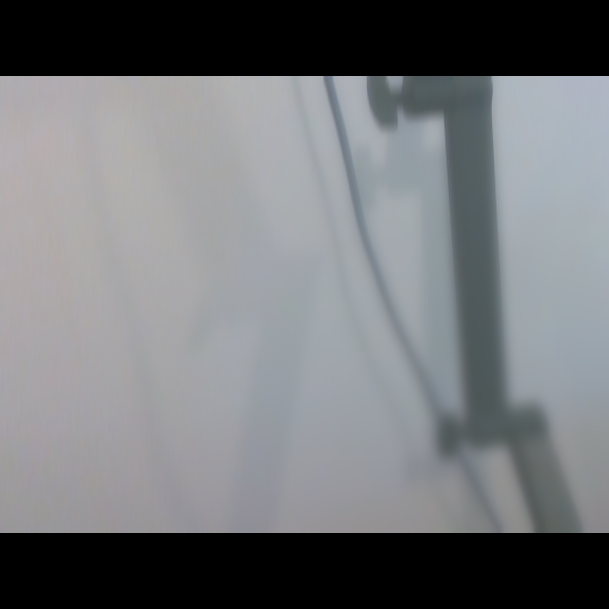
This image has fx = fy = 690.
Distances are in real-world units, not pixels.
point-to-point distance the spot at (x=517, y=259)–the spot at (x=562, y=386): 13 cm.
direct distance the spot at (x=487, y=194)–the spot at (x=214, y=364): 26 cm.
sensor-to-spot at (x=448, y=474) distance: 62 cm.
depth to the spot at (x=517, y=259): 56 cm.
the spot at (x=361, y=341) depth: 56 cm.
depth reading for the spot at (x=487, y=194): 42 cm.
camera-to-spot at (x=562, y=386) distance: 61 cm.
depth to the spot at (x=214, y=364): 55 cm.
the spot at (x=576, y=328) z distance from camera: 59 cm.
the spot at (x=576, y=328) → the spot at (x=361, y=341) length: 19 cm.
